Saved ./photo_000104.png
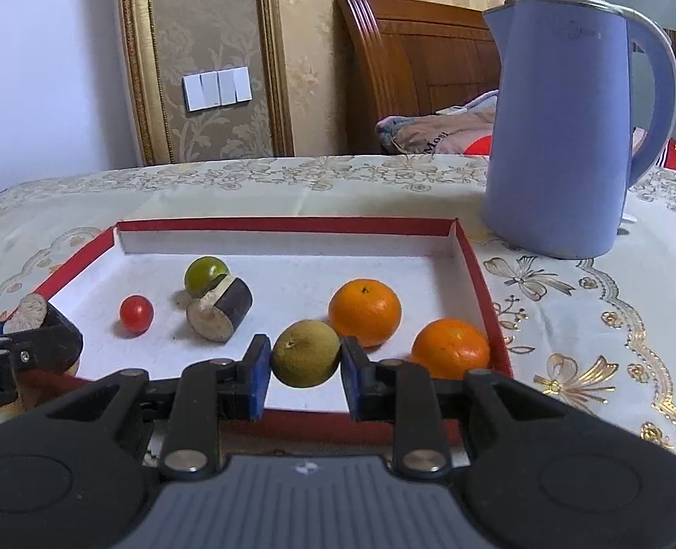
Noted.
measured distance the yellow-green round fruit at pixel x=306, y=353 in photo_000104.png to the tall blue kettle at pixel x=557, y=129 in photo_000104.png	0.296 meters
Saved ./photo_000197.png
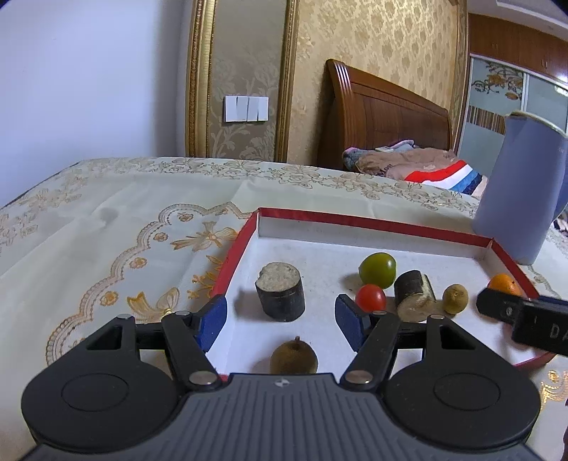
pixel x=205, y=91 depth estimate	0.711 meters
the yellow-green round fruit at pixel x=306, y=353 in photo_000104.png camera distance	0.132 meters
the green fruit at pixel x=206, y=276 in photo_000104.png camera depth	0.283 meters
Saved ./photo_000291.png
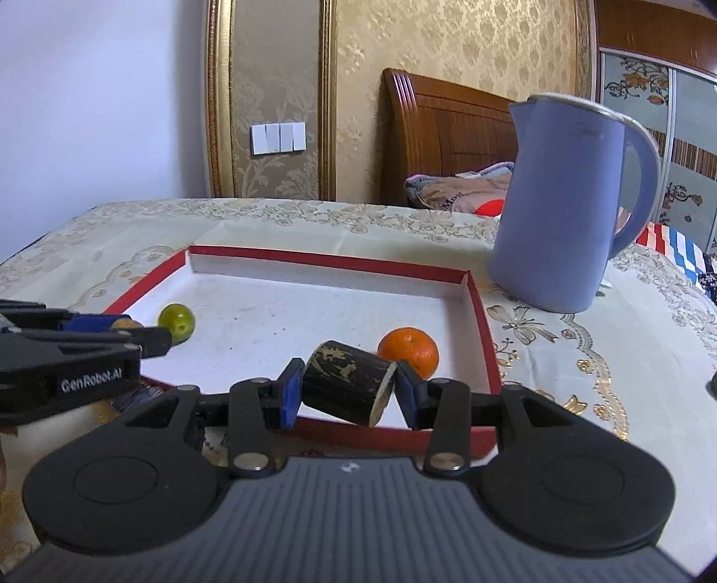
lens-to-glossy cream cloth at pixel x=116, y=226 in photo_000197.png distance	0.290 meters
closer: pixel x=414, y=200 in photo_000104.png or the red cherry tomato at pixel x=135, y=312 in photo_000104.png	the red cherry tomato at pixel x=135, y=312 in photo_000104.png
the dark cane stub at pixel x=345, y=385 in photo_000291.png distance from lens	0.122 meters
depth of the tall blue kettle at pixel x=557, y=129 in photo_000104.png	0.294 meters
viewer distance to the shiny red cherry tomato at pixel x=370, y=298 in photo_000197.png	0.198 meters
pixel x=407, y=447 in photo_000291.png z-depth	0.176 meters
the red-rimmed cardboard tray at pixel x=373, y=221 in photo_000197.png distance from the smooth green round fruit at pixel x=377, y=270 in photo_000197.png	0.081 meters
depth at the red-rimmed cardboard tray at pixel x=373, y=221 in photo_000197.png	0.285 meters
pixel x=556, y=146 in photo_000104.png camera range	0.301 meters
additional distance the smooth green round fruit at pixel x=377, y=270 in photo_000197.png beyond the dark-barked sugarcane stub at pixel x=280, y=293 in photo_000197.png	0.042 meters
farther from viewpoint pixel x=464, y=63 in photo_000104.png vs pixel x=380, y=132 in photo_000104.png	pixel x=464, y=63 in photo_000104.png
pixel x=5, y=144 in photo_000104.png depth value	0.701 meters
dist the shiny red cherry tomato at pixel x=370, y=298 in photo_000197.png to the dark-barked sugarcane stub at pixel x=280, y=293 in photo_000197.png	0.073 meters
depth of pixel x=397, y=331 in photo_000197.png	0.083 meters
